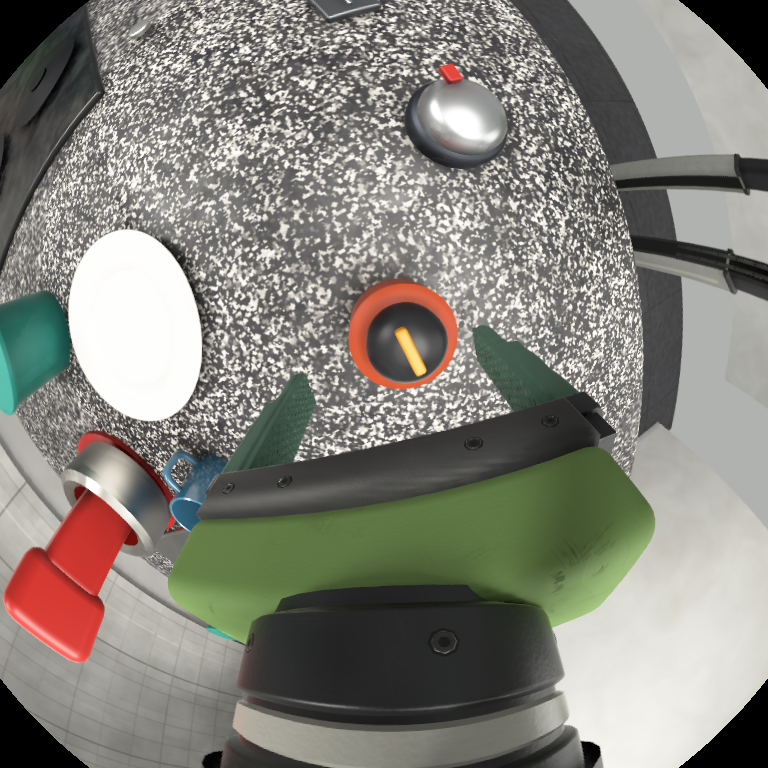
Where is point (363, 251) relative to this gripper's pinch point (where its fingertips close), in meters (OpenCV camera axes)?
(-0.025, -0.125, 0.092)

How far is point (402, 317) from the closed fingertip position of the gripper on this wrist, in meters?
0.06

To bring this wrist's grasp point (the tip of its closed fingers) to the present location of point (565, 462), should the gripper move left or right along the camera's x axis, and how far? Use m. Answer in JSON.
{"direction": "right", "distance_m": 0.033}

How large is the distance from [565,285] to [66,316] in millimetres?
726

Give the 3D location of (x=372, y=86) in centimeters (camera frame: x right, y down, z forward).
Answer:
(-1.2, -31.3, 19.2)

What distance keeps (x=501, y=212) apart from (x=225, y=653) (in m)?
2.11

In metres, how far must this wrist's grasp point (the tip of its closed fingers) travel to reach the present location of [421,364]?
0.06

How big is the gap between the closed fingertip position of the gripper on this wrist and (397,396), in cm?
17.1

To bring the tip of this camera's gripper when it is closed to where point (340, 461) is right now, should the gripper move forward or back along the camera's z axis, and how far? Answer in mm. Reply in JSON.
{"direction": "back", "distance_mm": 110}

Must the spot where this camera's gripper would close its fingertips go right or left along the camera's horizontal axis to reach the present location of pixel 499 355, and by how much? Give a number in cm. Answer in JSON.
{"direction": "right", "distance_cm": 5.0}

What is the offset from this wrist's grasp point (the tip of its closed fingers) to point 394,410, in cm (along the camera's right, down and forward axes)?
(0.9, 4.4, 17.7)

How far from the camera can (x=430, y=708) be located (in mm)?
17

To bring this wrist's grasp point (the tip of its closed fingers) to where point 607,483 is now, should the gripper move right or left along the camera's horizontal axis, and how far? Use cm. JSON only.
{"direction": "right", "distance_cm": 3.8}

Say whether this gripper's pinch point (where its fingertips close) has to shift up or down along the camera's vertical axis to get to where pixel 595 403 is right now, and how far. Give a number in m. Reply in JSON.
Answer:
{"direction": "down", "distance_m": 0.017}

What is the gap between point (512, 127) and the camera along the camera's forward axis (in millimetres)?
217

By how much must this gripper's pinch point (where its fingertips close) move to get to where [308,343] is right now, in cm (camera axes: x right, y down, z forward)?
(-8.8, -3.4, 13.0)

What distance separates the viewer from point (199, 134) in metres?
0.19

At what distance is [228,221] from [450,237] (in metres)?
0.24

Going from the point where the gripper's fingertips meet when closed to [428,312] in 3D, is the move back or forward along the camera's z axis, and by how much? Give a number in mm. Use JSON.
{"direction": "forward", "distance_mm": 52}

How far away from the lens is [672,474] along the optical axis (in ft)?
4.47
